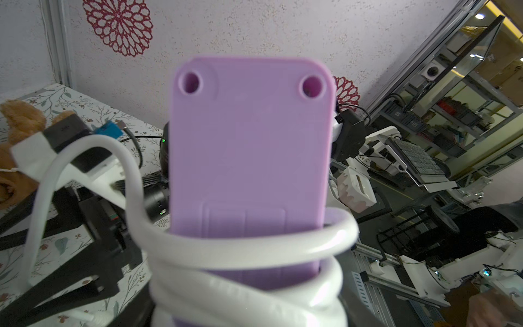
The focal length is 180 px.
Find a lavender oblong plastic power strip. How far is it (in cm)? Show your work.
Location: (249, 133)
Edges: (169, 147), (330, 148)
Span in pixels = √((330 - 169)² + (148 - 147)²) = 161 px
Actual span ≈ 4.9 cm
Depth = focal length × actual span / span in pixels = 180 × 4.9 / 161 = 5.5 cm
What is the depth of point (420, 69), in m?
0.545
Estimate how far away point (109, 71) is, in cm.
66.1
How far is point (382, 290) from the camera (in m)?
0.635
